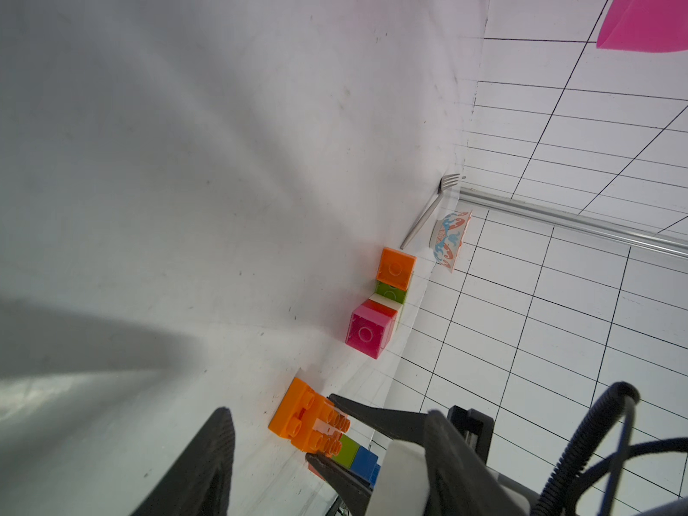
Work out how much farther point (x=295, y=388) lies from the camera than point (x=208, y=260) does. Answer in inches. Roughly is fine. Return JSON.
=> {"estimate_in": 3}
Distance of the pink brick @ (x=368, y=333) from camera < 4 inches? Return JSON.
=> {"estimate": false}
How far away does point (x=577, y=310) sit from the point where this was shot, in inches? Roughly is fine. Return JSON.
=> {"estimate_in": 30}
